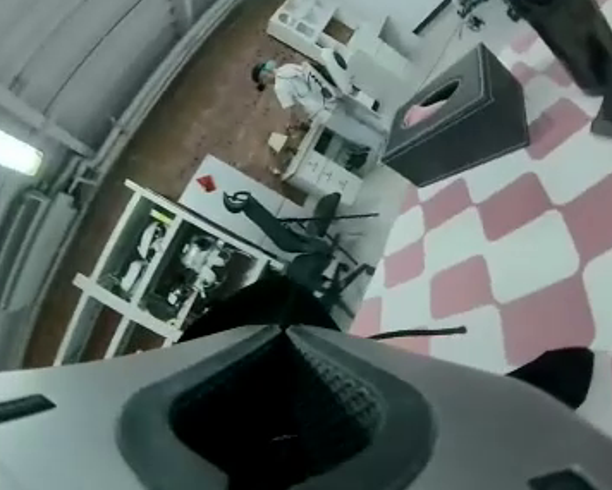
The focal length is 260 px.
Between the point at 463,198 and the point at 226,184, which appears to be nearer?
the point at 463,198

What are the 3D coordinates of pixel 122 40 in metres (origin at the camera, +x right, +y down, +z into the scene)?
(-1.804, -1.944, 1.697)

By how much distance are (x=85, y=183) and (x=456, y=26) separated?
172.52 inches

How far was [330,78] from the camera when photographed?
6.222 feet

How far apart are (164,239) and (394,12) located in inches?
165.39

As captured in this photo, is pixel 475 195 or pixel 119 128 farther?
pixel 119 128

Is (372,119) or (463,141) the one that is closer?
(463,141)

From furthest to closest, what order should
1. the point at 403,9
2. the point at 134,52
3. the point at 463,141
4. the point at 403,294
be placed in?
the point at 403,9 → the point at 134,52 → the point at 403,294 → the point at 463,141

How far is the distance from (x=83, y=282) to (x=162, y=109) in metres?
2.156

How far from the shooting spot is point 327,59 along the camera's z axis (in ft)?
5.792

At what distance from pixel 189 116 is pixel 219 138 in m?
0.473

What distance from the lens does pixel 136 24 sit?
171.4 cm

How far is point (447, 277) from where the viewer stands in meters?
0.315

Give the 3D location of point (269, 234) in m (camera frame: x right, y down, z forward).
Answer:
(-0.279, -0.075, 1.960)

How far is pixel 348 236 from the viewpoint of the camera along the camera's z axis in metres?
2.509

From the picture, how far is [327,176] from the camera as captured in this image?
2669 mm

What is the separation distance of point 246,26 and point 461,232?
402.2 cm

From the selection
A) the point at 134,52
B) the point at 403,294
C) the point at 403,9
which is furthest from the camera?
the point at 403,9

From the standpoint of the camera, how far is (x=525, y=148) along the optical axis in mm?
259

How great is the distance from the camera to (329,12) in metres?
2.842

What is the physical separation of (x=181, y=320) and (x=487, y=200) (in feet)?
8.021

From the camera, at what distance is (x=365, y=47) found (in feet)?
8.410

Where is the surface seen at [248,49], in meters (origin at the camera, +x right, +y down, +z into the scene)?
(-0.759, -2.617, 2.825)
